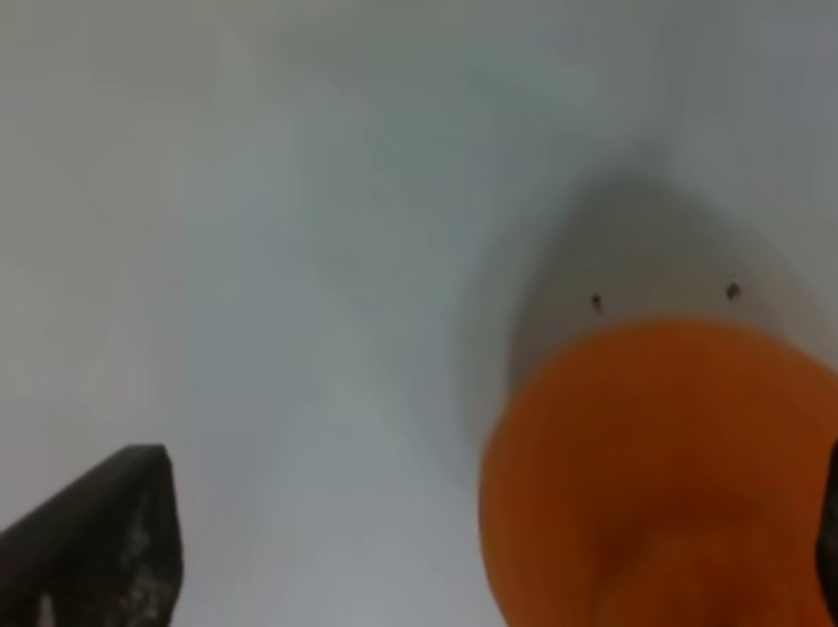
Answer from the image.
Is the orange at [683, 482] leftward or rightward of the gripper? right
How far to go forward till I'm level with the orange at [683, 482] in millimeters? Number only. 43
